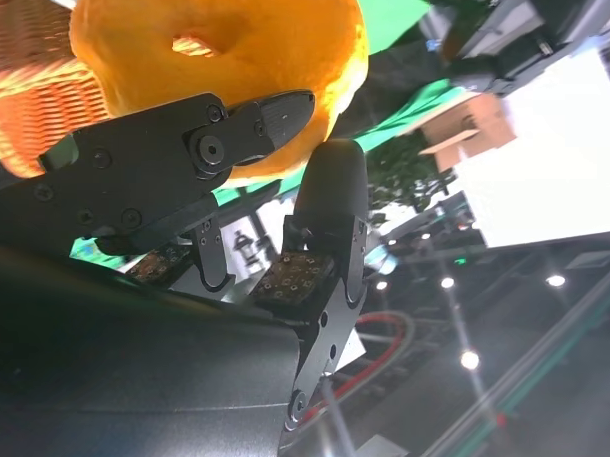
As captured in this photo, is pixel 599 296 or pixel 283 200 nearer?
pixel 283 200

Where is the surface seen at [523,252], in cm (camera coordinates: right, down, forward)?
(266.7, 29.3, 470.6)

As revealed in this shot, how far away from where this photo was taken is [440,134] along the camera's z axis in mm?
2267

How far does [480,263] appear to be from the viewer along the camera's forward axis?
5.172 metres

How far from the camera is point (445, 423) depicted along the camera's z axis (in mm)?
3091

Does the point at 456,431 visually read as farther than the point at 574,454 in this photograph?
Yes

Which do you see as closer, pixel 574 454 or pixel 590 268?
pixel 574 454

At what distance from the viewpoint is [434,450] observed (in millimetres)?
2883

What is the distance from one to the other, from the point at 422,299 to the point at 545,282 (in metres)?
1.505

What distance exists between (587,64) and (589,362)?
2.161 meters

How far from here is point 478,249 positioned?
5144 millimetres

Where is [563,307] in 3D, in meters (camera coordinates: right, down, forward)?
(2.466, 0.754, 3.663)

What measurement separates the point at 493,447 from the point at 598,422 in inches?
25.92

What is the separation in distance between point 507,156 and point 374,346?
3283 mm

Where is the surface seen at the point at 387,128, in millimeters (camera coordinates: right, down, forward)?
(240, -291, 1133)

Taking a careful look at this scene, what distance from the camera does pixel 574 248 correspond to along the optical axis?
14.374 ft

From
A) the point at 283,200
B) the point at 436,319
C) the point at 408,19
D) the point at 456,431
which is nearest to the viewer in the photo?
the point at 408,19

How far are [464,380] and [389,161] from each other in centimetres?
229.3

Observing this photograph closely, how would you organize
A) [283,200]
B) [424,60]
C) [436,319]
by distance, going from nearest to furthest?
1. [424,60]
2. [283,200]
3. [436,319]

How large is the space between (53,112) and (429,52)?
1073 mm

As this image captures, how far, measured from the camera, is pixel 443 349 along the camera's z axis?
4.125 metres

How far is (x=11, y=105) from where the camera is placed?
0.328 metres

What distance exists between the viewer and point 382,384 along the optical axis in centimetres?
417.8
